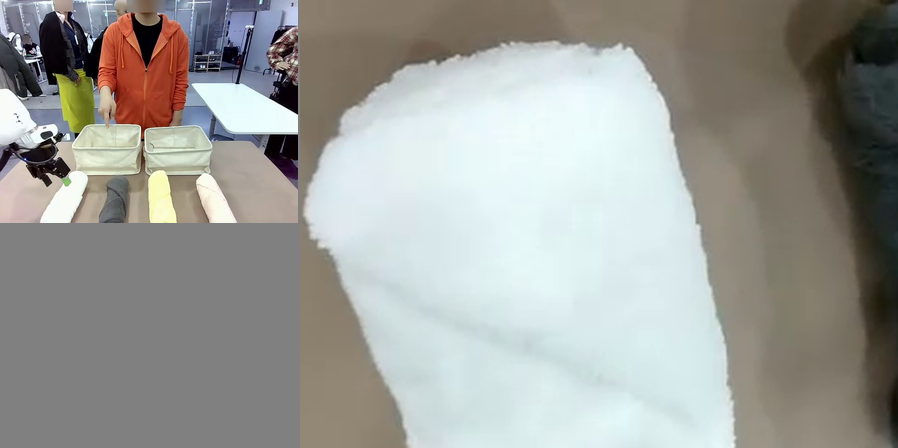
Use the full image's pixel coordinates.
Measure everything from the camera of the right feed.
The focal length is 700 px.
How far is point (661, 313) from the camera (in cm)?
15.3
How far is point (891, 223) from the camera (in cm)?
22.1
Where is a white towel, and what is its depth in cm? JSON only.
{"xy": [542, 377], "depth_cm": 14.9}
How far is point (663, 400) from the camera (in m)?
0.16
